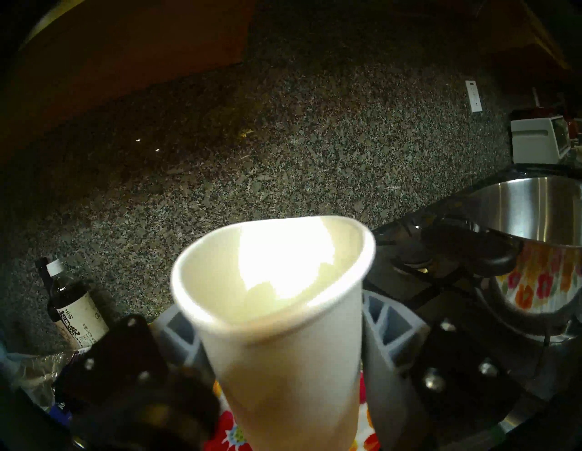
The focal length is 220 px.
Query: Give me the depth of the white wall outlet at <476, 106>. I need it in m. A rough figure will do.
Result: Around 0.63 metres.
